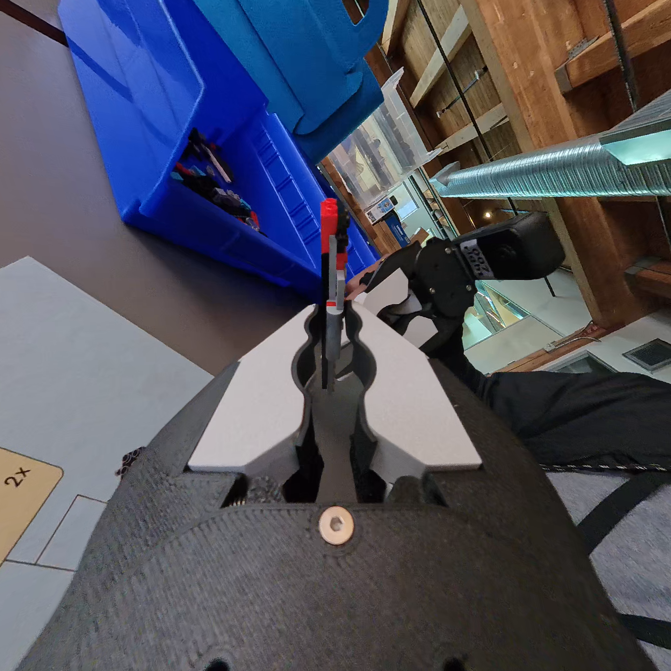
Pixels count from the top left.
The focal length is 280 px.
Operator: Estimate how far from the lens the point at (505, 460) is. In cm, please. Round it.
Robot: 6 centimetres
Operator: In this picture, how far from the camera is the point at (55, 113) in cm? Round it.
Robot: 19 centimetres
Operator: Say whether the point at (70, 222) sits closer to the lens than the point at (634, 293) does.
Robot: Yes
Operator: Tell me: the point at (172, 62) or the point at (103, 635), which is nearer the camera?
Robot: The point at (103, 635)
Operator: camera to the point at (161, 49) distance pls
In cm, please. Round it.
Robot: 17 centimetres
